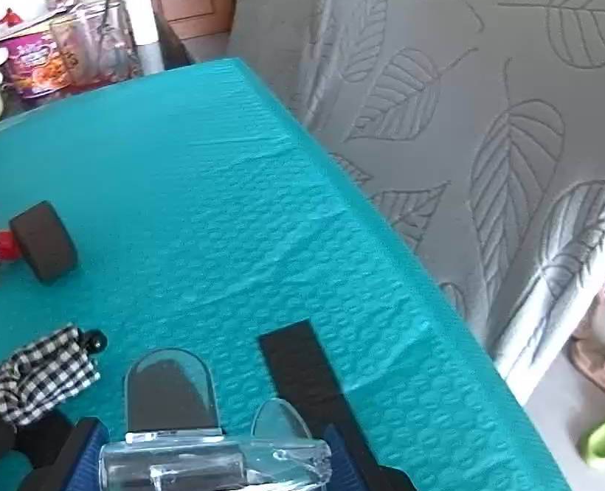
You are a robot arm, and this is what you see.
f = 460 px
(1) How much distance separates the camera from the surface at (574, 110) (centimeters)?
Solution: 27.8
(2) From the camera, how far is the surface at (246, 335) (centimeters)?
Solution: 19.4
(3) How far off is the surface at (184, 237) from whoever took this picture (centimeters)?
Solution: 25.0
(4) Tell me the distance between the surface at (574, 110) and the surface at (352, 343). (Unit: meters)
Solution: 0.247
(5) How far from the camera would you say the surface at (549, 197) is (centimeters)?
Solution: 29.9
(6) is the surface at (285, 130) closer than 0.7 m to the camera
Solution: yes
